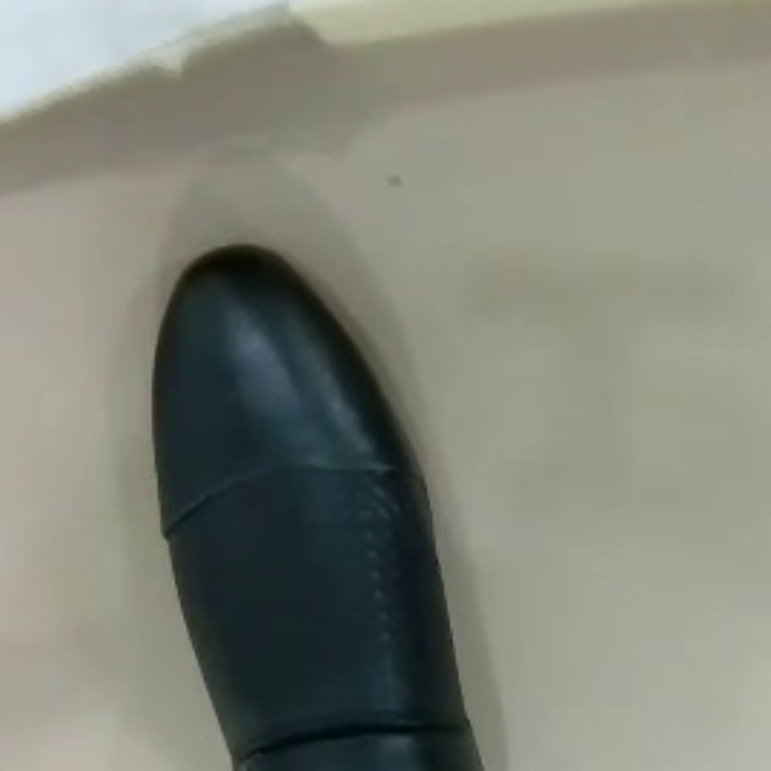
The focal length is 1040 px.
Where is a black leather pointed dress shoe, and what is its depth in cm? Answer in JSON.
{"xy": [293, 514], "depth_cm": 28.8}
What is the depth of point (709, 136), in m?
0.30
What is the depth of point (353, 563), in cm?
28.8
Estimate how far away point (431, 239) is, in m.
0.31
